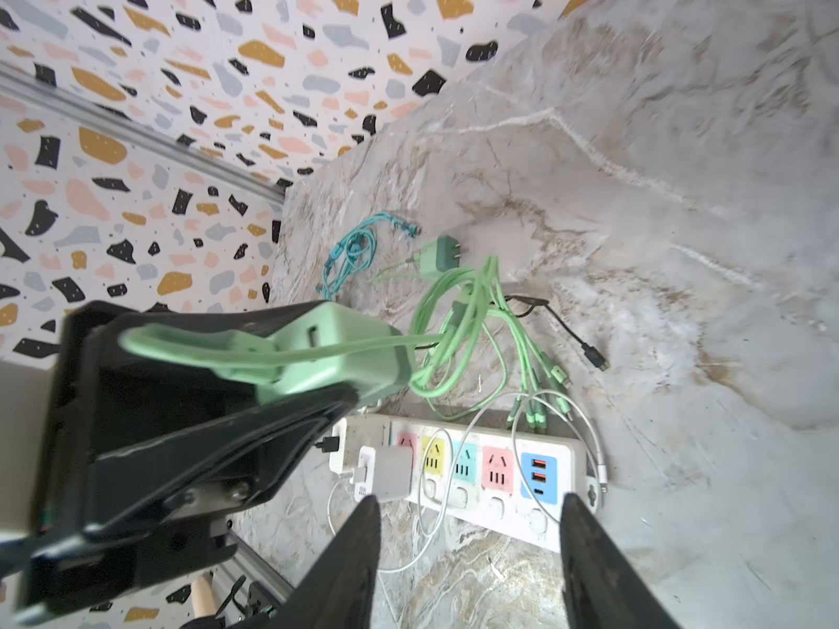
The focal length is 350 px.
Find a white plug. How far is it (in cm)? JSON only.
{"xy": [381, 475], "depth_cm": 35.7}
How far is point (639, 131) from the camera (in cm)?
32.4
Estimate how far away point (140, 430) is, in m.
0.130
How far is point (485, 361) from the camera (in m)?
0.388
